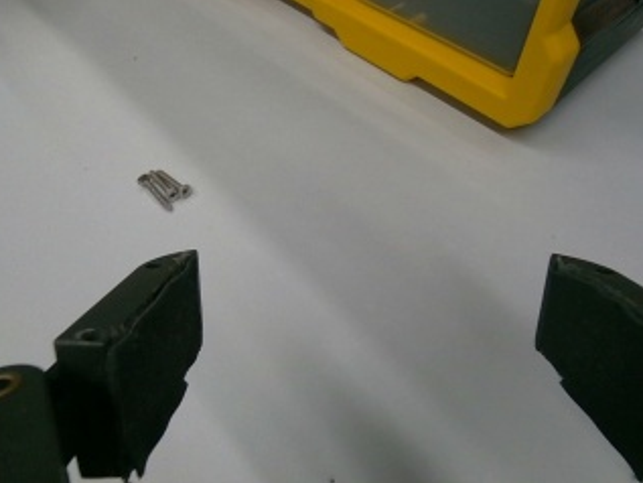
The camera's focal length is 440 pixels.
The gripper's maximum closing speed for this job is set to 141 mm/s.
> Can you tell if the point at column 585, row 163 is more than 10 cm away from the camera? Reply YES or NO.
YES
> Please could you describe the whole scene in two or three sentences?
The view looks down on a plain, pale surface with soft shadows running across it. A few silver screws lie together on the left, and part of a yellow-framed case with a dark panel is visible at the upper right. Two dark gripper jaws reach in from the lower left and right edges.
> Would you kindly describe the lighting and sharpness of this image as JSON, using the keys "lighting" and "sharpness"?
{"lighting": "dim and uneven, with soft shadows across the surface", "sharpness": "slightly soft, but the main objects are recognisable"}
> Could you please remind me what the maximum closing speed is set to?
141 mm/s
> Which of these is closer to the viewer: the point at column 76, row 23 or the point at column 293, row 274? Answer in a sentence.
The point at column 293, row 274 is closest.
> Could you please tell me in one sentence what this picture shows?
A gripper's two dark jaws are held over a pale surface with a small cluster of metal screws on it and part of a yellow-framed case at the top.
> Where along the depth axis is the screws at column 167, row 185, counting from the camera (cm)? Answer in a sentence.
I'd estimate 22.7 cm.
